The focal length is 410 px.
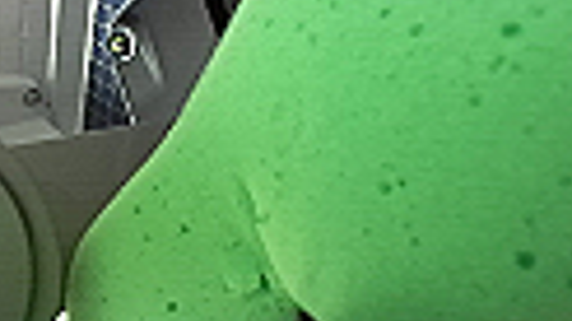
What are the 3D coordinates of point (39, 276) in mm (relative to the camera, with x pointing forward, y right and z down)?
(125, -78, 37)

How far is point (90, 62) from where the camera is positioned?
3.588 feet

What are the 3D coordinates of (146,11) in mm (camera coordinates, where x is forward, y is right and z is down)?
(601, -214, -228)

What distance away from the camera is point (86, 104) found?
45.64 inches

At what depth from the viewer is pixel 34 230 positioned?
124 millimetres

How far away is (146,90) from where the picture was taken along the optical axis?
0.64 m

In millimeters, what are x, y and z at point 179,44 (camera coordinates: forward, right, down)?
(582, -157, -171)

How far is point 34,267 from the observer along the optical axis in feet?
0.40

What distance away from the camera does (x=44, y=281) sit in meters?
0.13

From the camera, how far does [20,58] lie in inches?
42.05

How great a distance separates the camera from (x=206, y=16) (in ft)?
1.78

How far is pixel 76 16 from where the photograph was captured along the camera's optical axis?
1.06 meters
